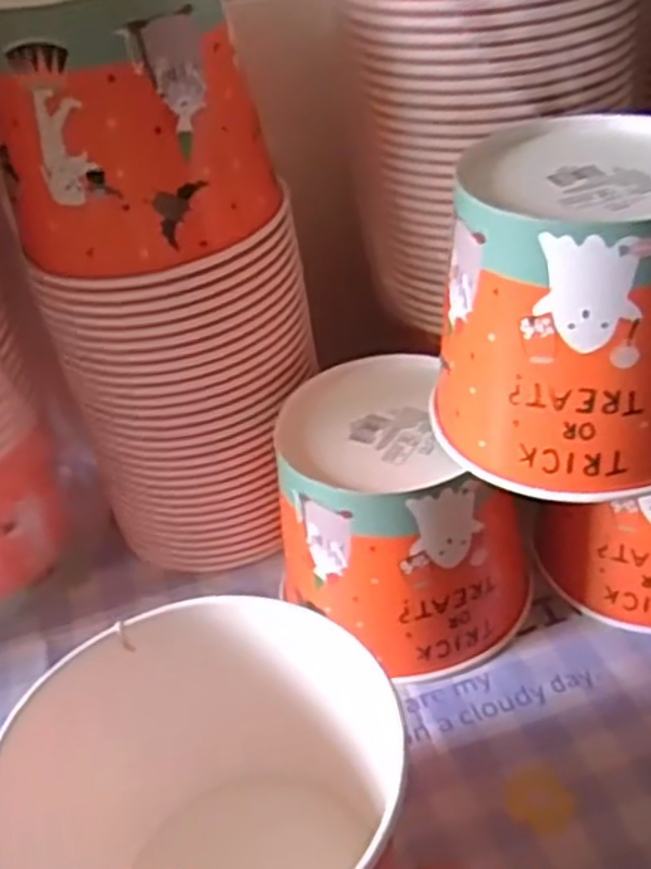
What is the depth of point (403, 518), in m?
0.46
